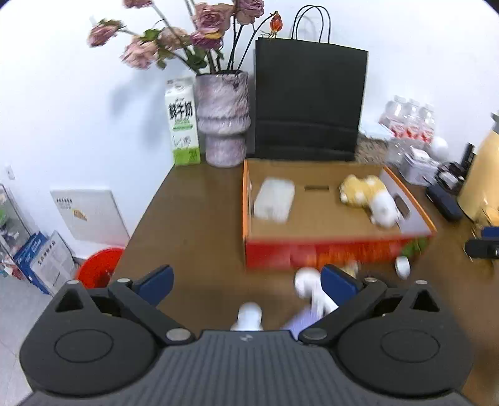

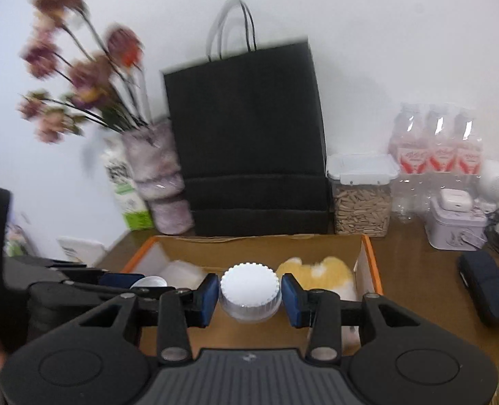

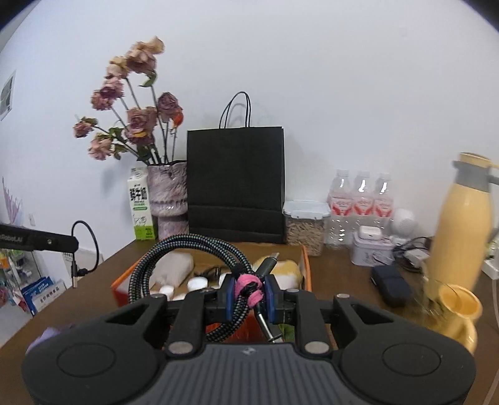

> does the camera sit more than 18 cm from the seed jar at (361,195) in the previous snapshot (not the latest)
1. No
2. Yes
2
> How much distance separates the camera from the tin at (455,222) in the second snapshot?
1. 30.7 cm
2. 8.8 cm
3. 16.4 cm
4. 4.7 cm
1
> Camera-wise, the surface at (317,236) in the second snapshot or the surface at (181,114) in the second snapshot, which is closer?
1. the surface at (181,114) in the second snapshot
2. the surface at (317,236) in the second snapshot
2
